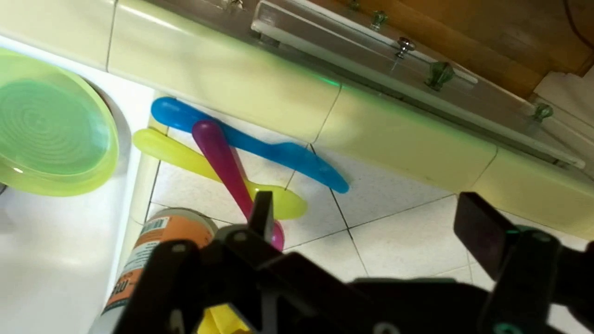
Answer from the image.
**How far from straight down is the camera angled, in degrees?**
33°

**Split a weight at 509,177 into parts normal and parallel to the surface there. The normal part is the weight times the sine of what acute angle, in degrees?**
89°

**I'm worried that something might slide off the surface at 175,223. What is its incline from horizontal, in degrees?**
90°

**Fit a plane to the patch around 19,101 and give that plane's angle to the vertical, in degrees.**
88°

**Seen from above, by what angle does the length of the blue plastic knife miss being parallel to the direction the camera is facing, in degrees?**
58°

